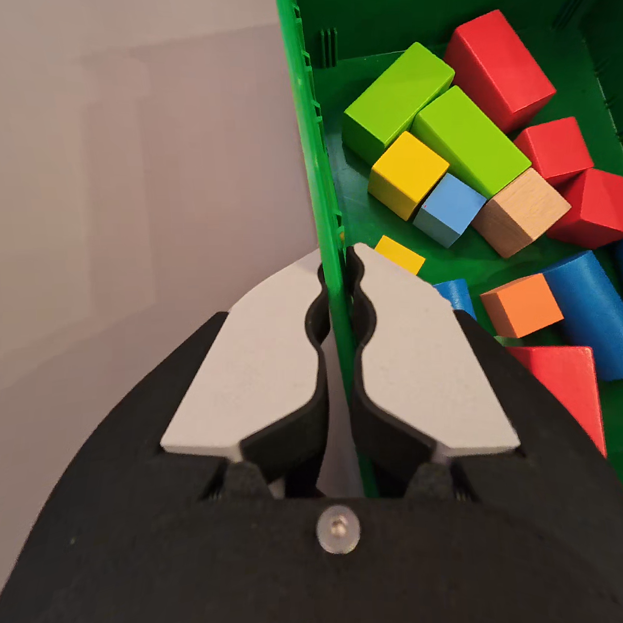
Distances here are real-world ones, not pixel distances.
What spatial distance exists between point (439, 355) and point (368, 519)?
0.130 feet

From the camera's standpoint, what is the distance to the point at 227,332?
0.090m

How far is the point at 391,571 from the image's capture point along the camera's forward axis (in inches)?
1.87

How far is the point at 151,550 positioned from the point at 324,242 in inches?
3.27

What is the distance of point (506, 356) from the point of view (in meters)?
0.078

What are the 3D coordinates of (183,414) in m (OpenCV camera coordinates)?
(-0.024, 0.019, 0.073)

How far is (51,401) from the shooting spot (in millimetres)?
214

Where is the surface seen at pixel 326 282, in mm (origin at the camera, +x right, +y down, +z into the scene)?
(5, -10, 112)

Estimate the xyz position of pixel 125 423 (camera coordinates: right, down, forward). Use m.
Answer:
(-0.034, 0.020, 0.072)

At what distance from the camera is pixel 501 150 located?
172 mm

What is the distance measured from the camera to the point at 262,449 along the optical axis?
0.068 meters

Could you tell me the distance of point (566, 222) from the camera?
0.176 meters

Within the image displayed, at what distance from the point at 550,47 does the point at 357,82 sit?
0.423 ft

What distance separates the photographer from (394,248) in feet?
0.584

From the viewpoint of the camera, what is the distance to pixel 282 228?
21.3 centimetres
